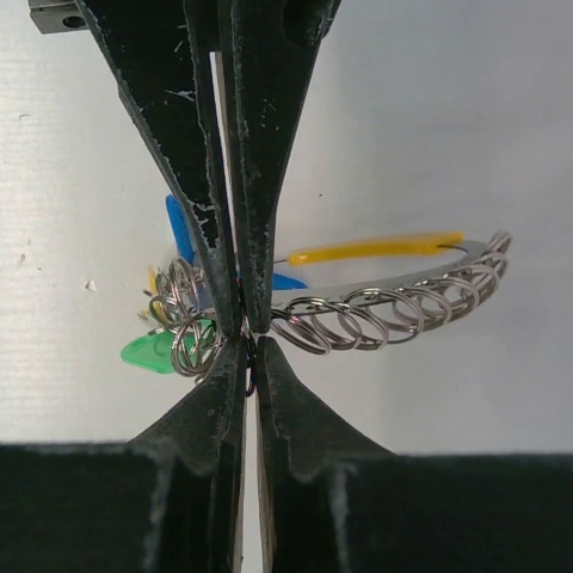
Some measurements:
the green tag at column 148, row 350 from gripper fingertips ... 6 in
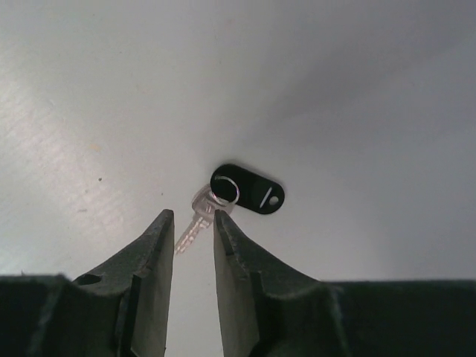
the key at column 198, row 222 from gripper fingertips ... 2 in
